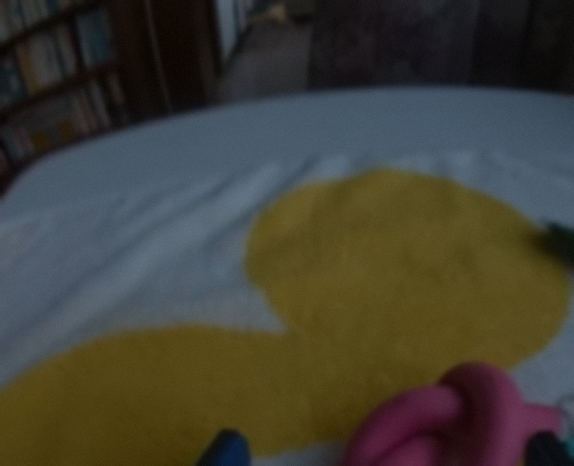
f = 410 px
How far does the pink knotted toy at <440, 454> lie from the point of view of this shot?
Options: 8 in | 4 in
4 in
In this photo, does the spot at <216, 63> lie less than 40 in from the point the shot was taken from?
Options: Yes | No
No
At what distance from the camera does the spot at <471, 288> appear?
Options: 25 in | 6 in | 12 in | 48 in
6 in
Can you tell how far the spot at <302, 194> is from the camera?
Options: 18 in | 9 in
9 in
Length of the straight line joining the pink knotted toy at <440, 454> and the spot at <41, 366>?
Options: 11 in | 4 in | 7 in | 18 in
7 in
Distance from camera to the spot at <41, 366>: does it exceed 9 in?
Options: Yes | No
No
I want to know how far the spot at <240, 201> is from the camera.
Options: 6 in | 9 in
9 in
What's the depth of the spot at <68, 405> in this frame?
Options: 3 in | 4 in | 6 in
6 in
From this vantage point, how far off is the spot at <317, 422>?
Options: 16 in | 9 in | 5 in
5 in
